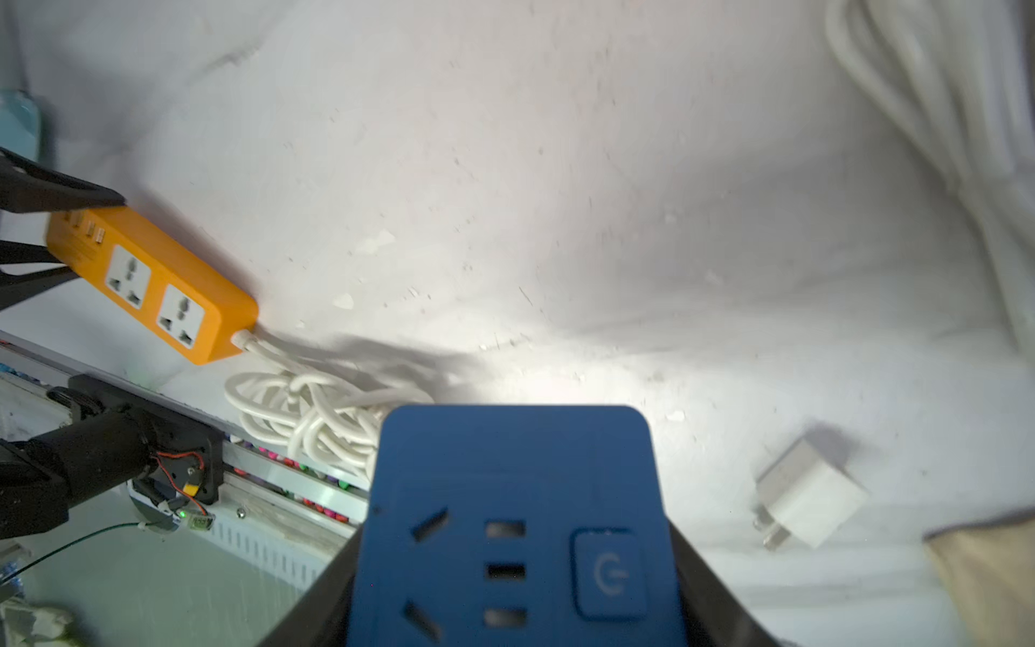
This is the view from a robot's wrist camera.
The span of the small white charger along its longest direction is 50 mm.
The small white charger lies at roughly 166 mm from the camera.
